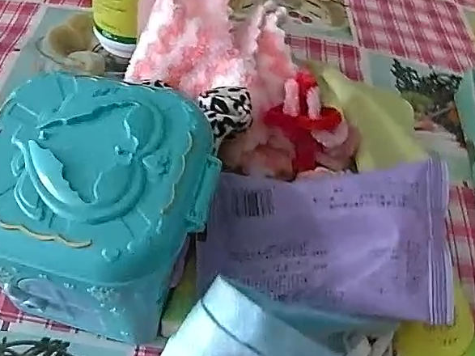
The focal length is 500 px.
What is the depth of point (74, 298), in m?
0.17
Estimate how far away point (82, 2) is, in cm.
35.2
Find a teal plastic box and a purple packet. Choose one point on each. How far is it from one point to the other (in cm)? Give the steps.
Teal plastic box: at (86, 197), depth ≈ 15.0 cm
Purple packet: at (332, 238), depth ≈ 18.3 cm
Offset in the image plane ≈ 8.8 cm
Depth offset = 18.3 − 15.0 = 3.3 cm
Straight-line distance = √(offset in the image plane² + depth offset²) = √(8.8² + 3.3²) = 9.4 cm
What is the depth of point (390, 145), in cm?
24.1
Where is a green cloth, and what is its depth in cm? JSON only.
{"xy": [373, 125], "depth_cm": 24.2}
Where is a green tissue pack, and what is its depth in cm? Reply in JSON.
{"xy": [445, 351], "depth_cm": 19.4}
